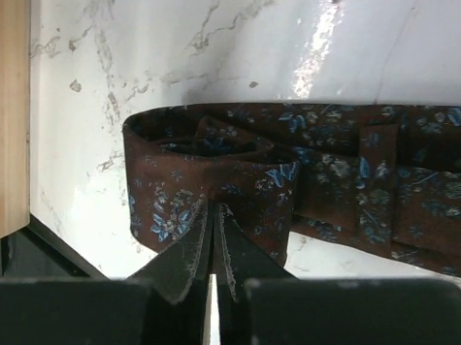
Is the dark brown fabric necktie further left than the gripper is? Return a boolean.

false

